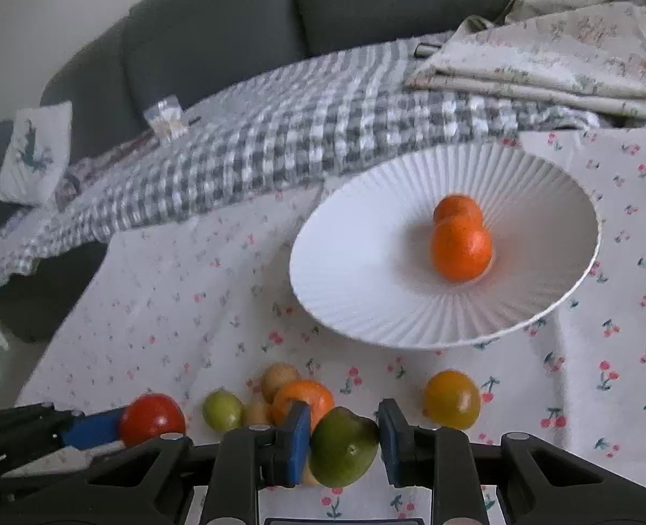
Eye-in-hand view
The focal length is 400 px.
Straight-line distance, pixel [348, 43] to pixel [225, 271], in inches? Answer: Approx. 26.2 in
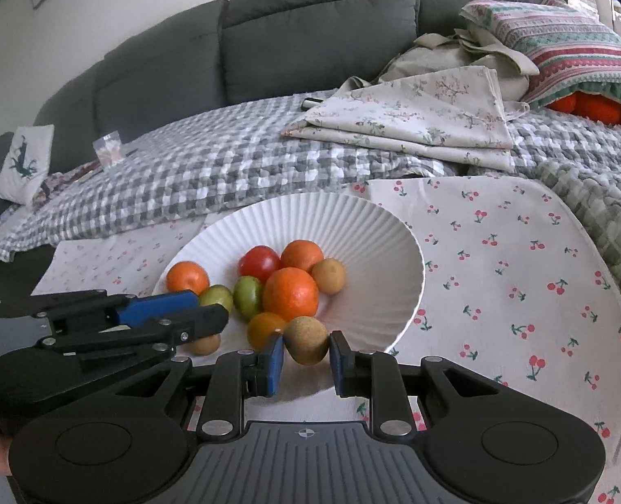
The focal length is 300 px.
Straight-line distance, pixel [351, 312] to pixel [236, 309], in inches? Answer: Approx. 3.3 in
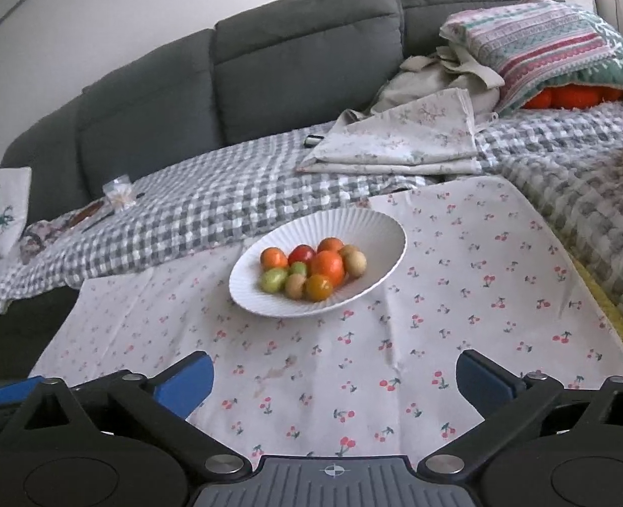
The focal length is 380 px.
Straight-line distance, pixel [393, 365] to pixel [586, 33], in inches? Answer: Approx. 27.9 in
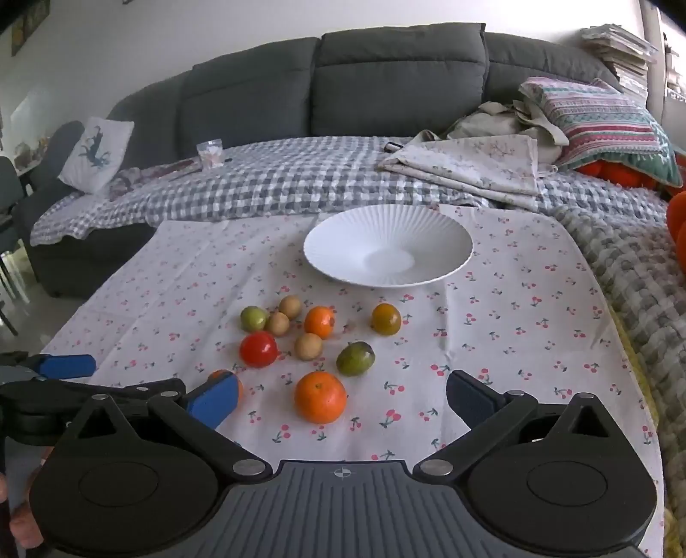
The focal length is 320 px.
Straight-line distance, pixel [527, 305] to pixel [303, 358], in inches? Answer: Approx. 9.7 in
